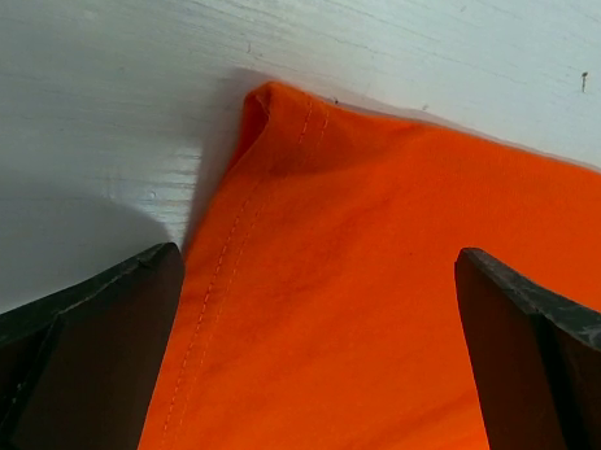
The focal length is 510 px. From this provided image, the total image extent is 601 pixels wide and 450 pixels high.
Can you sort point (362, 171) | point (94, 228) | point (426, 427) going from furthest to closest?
point (426, 427), point (362, 171), point (94, 228)

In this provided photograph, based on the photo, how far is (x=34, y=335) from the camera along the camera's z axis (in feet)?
0.281

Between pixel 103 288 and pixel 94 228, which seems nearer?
pixel 103 288

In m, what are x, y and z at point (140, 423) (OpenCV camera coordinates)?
(-0.038, 0.048, 0.128)

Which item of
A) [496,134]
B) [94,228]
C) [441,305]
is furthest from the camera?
[441,305]

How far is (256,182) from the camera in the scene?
154mm

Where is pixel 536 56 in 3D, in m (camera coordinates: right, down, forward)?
(0.091, -0.065, 0.187)

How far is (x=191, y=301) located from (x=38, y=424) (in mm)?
82

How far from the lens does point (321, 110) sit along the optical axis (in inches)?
5.88

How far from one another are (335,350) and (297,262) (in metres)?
0.057

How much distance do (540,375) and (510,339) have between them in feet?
0.050

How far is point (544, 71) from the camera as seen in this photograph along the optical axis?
0.193 meters

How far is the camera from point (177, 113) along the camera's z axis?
0.440 ft

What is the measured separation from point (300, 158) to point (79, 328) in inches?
3.22

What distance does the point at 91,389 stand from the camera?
10.3cm

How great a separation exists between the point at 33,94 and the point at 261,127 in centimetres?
5.7

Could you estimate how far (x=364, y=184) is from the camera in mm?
176

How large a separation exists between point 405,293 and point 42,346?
162 millimetres

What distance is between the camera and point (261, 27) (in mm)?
132

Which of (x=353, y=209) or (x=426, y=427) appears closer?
(x=353, y=209)

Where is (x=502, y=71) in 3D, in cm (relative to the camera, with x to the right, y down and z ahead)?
(7.6, -5.7, 18.3)

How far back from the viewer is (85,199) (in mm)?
135

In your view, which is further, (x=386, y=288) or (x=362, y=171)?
(x=386, y=288)
